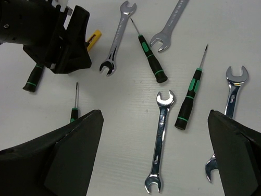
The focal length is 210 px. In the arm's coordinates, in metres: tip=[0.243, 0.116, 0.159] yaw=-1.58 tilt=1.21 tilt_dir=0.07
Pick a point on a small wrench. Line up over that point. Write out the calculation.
Small wrench: at (160, 139)
Where the gripper would land: (178, 137)
Error right in the image ≈ -0.025 m
Error up in the image ≈ -0.003 m
Image right, in the arm's axes = (cos(yaw), sin(yaw)) = (cos(-1.58), sin(-1.58)) = (-0.009, -1.000)
Image up, in the arm's axes = (-sin(yaw), cos(yaw)) = (1.000, -0.009)
Move = error right × image right + error up × image up = -0.025 × (-0.009, -1.000) + (-0.003) × (1.000, -0.009) = (-0.003, 0.025) m
New position = tip + move = (0.243, 0.116) + (-0.003, 0.025) = (0.240, 0.141) m
Distance to move = √((-0.003)² + 0.025²) = 0.025 m
Already lined up (within 0.02 m)? 0.025 ≥ 0.02, so no
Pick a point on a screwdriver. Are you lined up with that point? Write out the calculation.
Screwdriver: at (189, 97)
Where the gripper would land: (178, 137)
Error right in the image ≈ 0.020 m
Error up in the image ≈ 0.055 m
Image right, in the arm's axes = (cos(yaw), sin(yaw)) = (cos(-1.58), sin(-1.58)) = (-0.009, -1.000)
Image up, in the arm's axes = (-sin(yaw), cos(yaw)) = (1.000, -0.009)
Move = error right × image right + error up × image up = 0.020 × (-0.009, -1.000) + 0.055 × (1.000, -0.009) = (0.055, -0.020) m
New position = tip + move = (0.243, 0.116) + (0.055, -0.020) = (0.298, 0.096) m
Distance to move = √(0.055² + (-0.020)²) = 0.059 m
Lined up (within 0.02 m)? 0.059 ≥ 0.02, so no
